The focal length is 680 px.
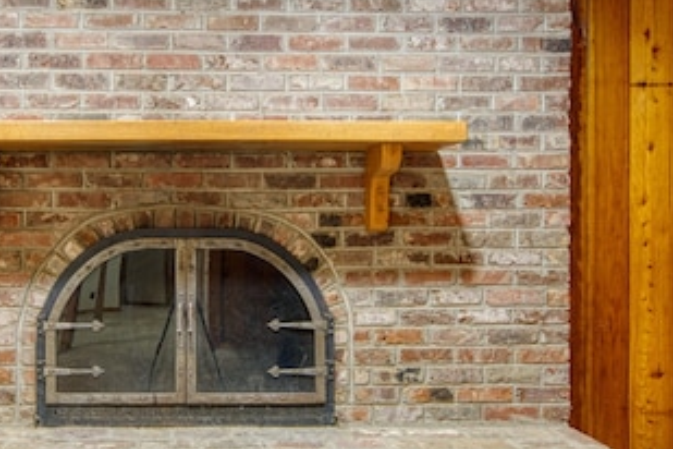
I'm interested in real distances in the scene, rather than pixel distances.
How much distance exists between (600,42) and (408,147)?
2.71ft

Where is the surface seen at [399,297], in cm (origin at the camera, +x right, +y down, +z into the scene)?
(19, 23, 229)

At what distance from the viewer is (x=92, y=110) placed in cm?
205

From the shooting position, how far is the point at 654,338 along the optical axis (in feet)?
8.42

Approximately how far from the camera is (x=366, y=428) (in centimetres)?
220

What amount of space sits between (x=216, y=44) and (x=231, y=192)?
48 centimetres

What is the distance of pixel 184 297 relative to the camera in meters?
2.12

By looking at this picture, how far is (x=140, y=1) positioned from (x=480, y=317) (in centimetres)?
148

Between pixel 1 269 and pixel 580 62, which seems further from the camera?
pixel 580 62

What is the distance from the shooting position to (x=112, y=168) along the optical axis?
209 centimetres

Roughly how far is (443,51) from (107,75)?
1078mm

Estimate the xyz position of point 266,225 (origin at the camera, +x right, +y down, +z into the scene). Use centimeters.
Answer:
(-23, 0, 220)

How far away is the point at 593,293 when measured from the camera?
252 centimetres

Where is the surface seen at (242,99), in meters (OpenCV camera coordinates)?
(-0.30, -0.40, 2.16)

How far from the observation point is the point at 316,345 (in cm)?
221

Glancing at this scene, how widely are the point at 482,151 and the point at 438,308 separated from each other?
0.52 meters

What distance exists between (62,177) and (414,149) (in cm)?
112

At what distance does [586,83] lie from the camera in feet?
8.25

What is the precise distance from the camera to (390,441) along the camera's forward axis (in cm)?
210
